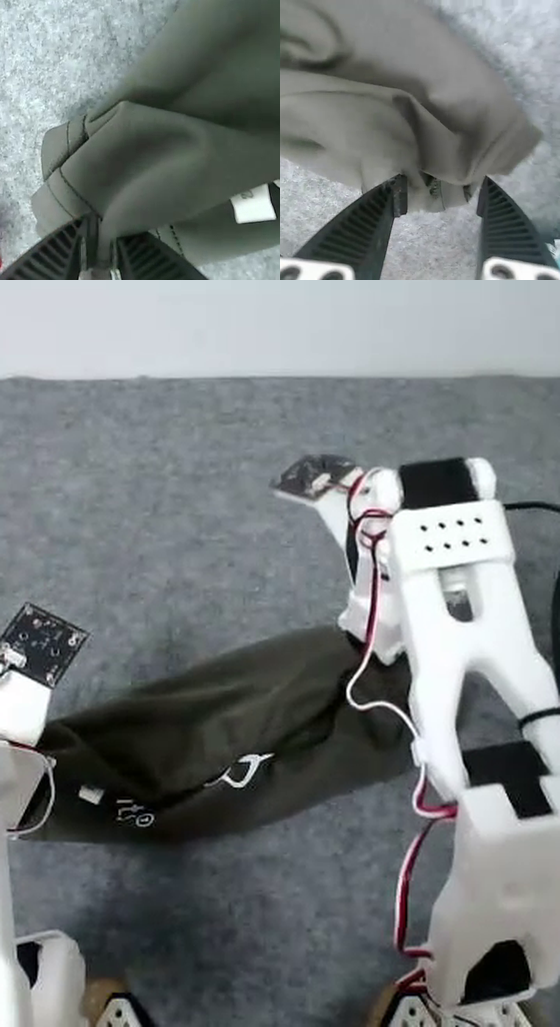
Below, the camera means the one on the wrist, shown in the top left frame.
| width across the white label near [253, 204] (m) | 0.014 |
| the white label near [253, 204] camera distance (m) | 0.136 |
